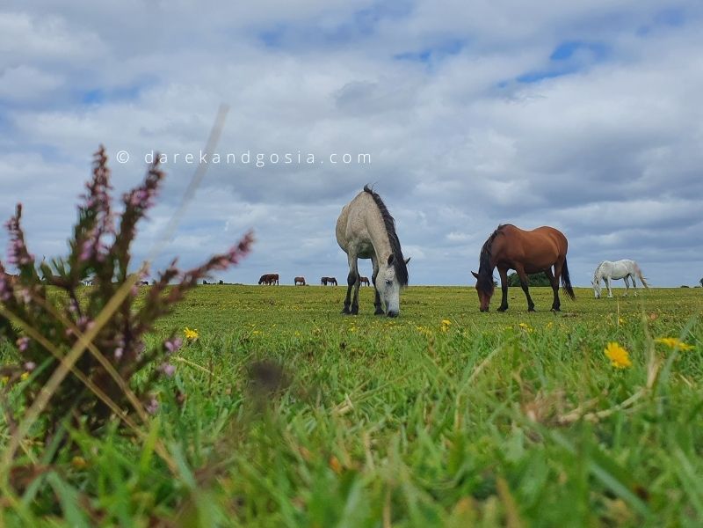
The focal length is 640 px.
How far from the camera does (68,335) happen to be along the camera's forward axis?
1612mm

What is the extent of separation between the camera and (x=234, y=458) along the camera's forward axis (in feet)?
4.63

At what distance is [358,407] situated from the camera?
7.17ft

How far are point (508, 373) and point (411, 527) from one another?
1462 mm

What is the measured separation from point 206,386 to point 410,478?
1.66m

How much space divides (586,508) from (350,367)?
2.34 metres

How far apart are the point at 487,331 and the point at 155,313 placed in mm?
3353

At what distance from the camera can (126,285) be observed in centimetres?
148

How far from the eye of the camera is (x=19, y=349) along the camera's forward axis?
172 centimetres

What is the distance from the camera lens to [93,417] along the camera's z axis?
174 centimetres

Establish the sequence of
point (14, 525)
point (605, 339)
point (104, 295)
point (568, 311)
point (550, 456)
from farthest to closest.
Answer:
point (568, 311) → point (605, 339) → point (104, 295) → point (550, 456) → point (14, 525)

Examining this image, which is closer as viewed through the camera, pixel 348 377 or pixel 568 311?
pixel 348 377

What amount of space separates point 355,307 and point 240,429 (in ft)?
44.5

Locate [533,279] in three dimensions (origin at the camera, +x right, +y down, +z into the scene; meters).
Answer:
(13.10, 1.10, 45.62)

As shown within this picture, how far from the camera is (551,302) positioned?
21609 mm

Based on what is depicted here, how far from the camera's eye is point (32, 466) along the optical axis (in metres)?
1.41

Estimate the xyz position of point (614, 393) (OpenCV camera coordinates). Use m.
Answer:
(0.85, 0.42, 2.05)

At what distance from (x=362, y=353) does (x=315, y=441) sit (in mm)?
2491

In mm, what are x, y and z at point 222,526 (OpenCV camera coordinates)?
(-221, 451, 1092)

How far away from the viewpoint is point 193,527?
2.99ft

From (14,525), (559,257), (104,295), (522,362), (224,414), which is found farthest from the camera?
(559,257)

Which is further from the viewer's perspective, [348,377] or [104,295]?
[348,377]

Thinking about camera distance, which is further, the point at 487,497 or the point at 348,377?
the point at 348,377
